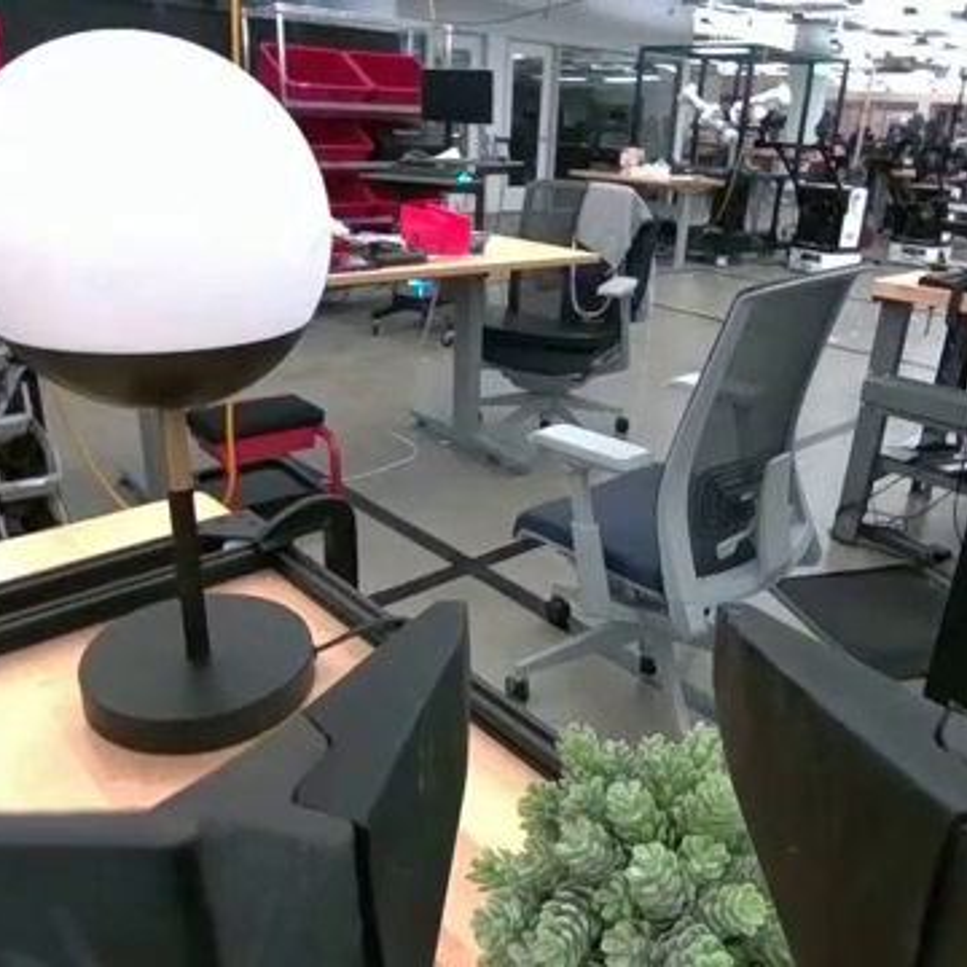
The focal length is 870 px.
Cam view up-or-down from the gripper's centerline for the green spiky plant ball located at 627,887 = down
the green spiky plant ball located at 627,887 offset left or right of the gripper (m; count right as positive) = 0.032
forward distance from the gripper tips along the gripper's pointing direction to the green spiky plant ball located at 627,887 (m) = 0.133
